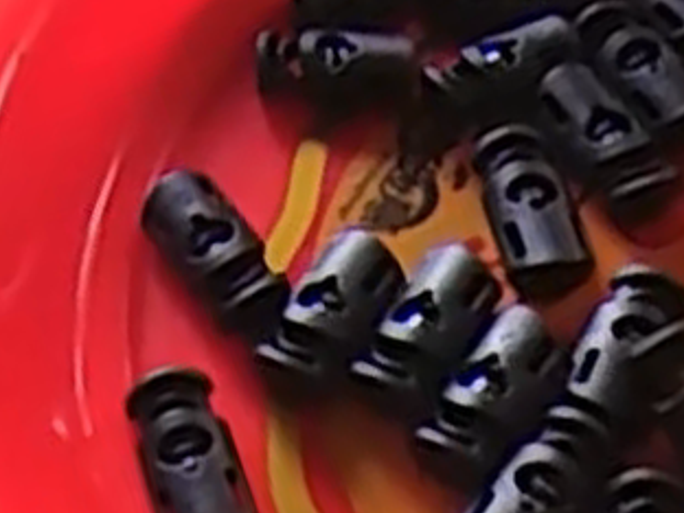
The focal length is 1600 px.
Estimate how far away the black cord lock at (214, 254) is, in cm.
25.6
